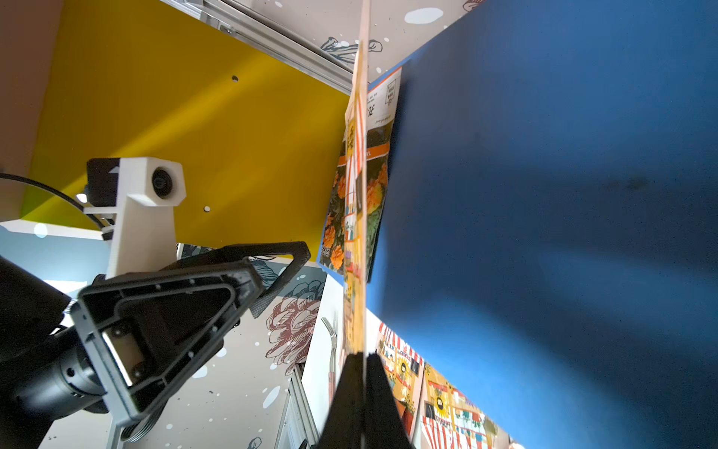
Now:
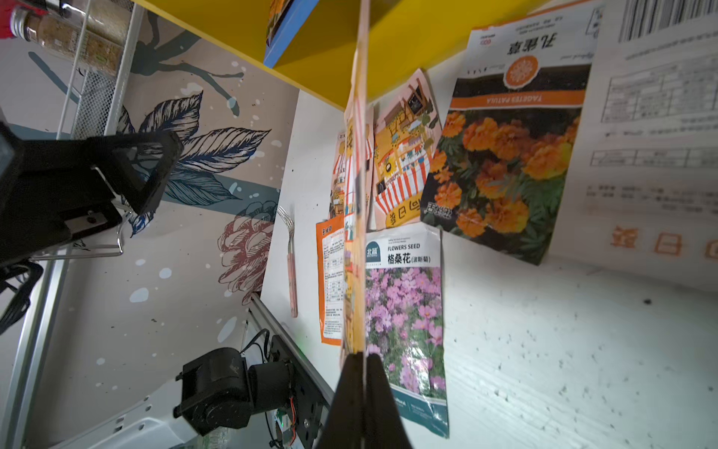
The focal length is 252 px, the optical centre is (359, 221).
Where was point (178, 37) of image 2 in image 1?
hidden
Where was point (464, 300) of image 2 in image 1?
out of view
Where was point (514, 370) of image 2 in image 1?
out of view
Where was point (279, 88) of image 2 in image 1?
hidden
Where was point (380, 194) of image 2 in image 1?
[428, 420]
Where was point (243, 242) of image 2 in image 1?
[289, 321]
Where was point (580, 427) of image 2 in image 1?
out of view
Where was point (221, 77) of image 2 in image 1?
hidden
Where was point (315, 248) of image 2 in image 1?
hidden
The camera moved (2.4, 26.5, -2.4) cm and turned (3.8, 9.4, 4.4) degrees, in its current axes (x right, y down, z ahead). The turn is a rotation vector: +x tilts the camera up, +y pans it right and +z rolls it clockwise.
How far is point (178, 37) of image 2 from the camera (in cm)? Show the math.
Match in image 1: hidden, so can't triangulate
Depth by eye ≈ 54.7 cm
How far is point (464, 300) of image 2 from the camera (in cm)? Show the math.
Match in image 1: out of view, so can't triangulate
Depth by eye ≈ 21.1 cm
